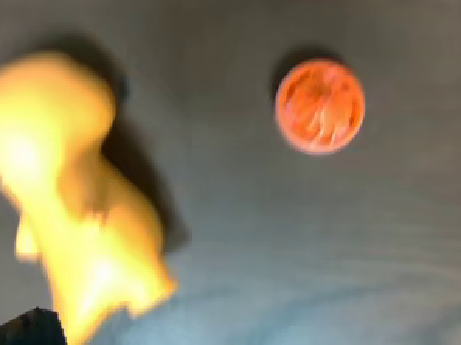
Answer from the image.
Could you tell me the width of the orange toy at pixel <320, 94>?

In reality, the orange toy at pixel <320, 94> is 53 millimeters wide.

